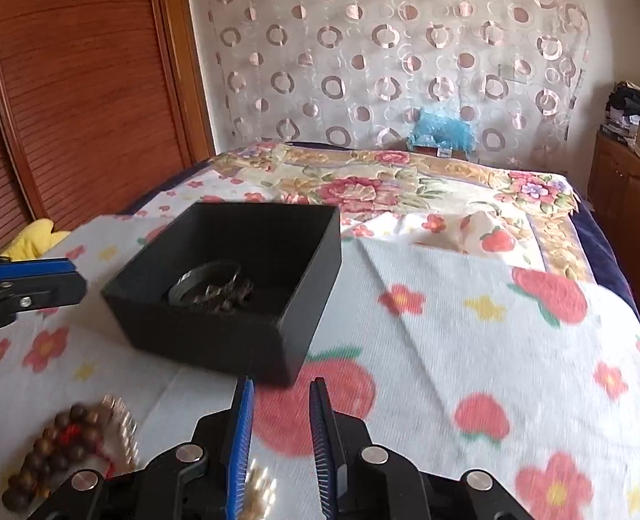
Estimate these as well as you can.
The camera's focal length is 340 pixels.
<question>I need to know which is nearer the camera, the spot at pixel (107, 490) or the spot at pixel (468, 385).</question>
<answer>The spot at pixel (107, 490)</answer>
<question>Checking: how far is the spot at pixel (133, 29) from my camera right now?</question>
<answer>~88.9 centimeters</answer>
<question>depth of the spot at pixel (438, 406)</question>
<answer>~17.4 centimeters</answer>
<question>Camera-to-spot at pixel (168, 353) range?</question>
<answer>~20.2 centimeters</answer>
